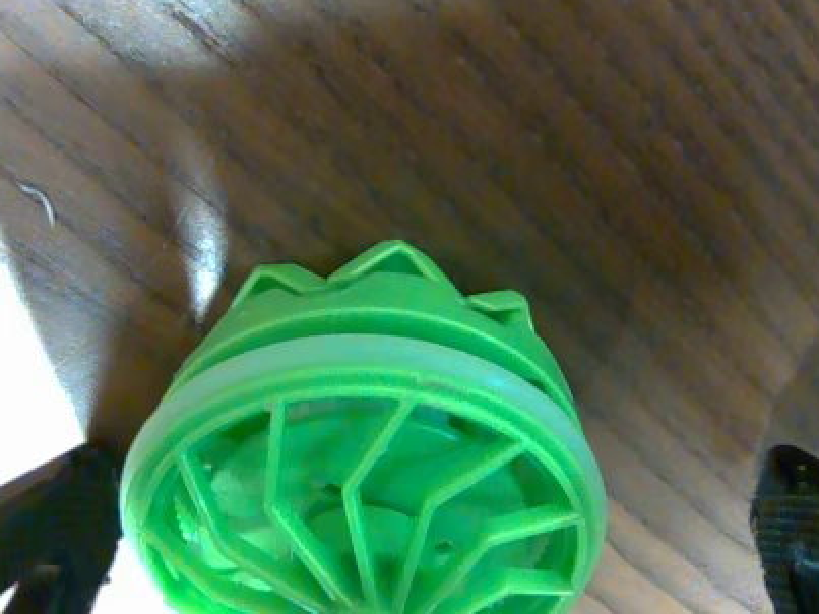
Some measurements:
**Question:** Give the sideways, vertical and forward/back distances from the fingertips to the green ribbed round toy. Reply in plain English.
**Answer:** The TCP reaches the green ribbed round toy after a tool-frame translation of 0.2 inches to the left, 0.9 inches up and 0.9 inches back.

